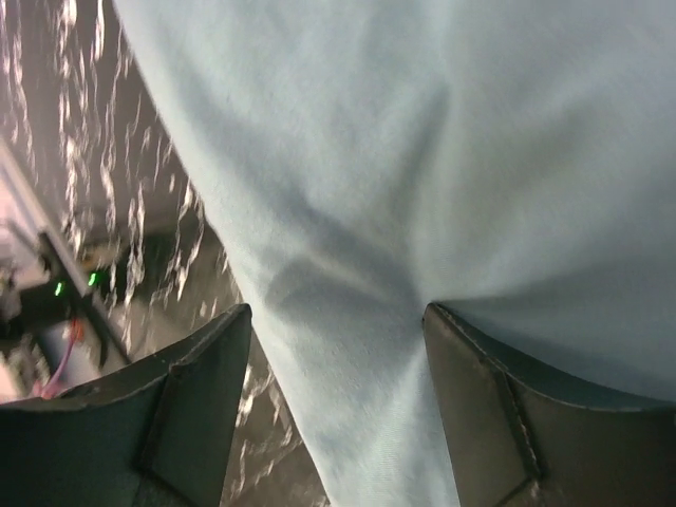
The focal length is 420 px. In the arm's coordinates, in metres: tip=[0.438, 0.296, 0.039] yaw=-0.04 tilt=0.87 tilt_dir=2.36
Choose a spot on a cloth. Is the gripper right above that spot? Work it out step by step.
Cloth: at (391, 157)
Spot straight below the gripper: (348, 306)
Error right in the picture ≈ 0.017 m
Error up in the picture ≈ 0.054 m
Picture right, in the arm's axes = (cos(yaw), sin(yaw)) = (cos(-0.04), sin(-0.04)) = (0.999, -0.040)
Picture up, in the arm's axes = (-sin(yaw), cos(yaw)) = (0.040, 0.999)
Move = error right * picture right + error up * picture up = 0.017 * (0.999, -0.040) + 0.054 * (0.040, 0.999) = (0.019, 0.053) m
Target = tip + move = (0.438, 0.296) + (0.019, 0.053) = (0.457, 0.349) m
Length of the move = sqrt(0.019^2 + 0.053^2) = 0.056 m
Lined up (within 0.02 m)? 0.056 >= 0.02, so no
